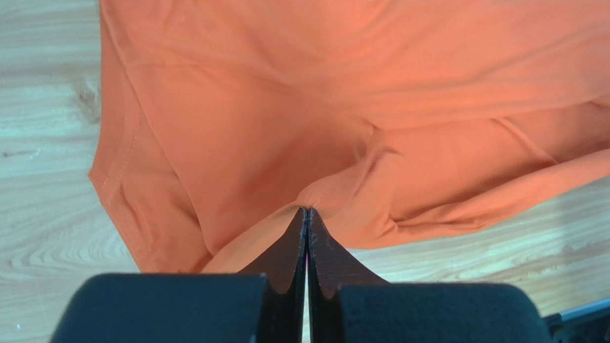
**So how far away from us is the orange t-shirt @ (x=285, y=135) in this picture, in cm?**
29.1 cm.

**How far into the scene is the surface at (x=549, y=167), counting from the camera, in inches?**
13.5 in.

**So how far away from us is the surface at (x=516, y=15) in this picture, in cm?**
35.0 cm.

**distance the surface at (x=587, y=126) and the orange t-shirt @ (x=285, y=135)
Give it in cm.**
37.1 cm.

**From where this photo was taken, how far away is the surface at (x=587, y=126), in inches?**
15.0 in.

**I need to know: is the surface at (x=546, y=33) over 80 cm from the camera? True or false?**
False.

